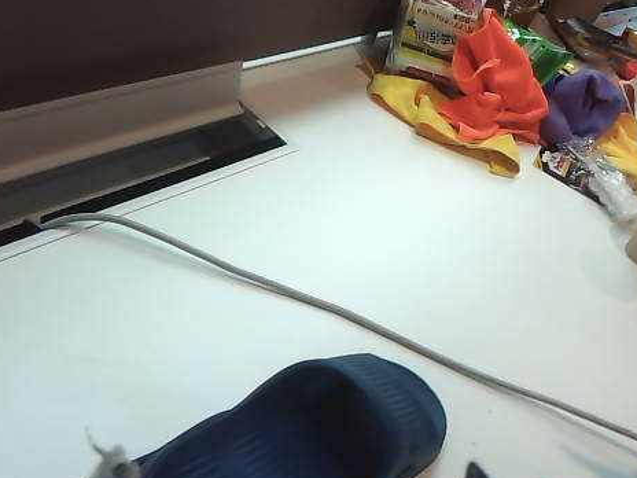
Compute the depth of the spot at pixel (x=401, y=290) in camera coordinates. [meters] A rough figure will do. 0.65 m.
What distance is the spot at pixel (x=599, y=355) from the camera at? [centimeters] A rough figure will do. 67 cm.
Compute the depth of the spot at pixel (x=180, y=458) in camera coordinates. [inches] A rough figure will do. 16 in.
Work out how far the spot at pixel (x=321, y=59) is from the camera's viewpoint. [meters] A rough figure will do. 0.93 m.
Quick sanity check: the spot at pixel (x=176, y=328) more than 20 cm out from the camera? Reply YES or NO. YES.
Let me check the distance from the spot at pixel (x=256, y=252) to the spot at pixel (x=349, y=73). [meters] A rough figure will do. 0.41 m.
